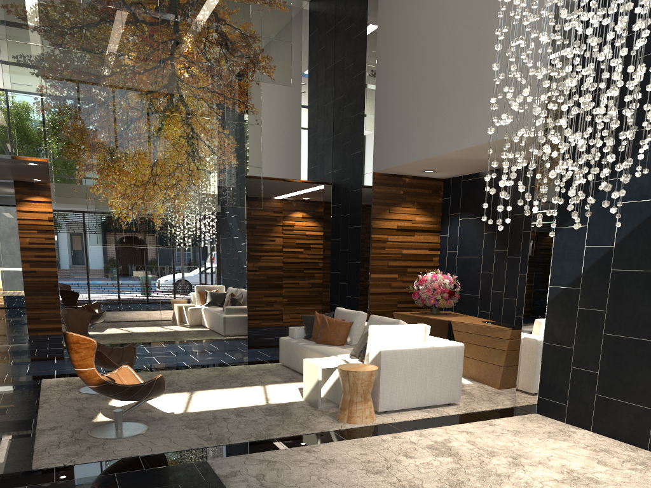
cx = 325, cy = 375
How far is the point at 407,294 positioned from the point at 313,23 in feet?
14.9

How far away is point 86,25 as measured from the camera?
6621 mm

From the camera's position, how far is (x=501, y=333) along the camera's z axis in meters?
6.70

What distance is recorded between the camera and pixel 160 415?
534 centimetres

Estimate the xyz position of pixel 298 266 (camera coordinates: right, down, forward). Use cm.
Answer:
(-61, -248, 1247)

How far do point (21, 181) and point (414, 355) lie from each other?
8.39m

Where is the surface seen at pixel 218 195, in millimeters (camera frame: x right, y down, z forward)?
(-1502, -2528, 7684)

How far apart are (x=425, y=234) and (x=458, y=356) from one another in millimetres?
3637

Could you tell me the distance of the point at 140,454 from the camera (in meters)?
4.28

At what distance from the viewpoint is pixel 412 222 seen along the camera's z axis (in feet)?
28.2

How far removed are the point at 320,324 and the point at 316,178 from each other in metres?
3.22

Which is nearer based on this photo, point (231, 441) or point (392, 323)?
point (231, 441)

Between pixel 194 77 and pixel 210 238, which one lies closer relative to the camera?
pixel 194 77

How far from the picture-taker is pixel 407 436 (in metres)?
4.84

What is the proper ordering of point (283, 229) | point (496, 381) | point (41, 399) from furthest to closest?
1. point (283, 229)
2. point (496, 381)
3. point (41, 399)

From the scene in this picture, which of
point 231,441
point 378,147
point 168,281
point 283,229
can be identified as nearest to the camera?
point 231,441

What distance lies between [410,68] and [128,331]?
17.8 feet

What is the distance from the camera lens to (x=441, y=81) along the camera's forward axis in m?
6.60

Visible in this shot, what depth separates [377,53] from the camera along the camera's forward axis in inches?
307

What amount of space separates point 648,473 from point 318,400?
2.97m

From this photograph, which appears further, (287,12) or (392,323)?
(287,12)

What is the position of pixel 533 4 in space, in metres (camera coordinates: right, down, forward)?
(1.28, -2.28, 3.36)

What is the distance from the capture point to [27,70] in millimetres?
6455
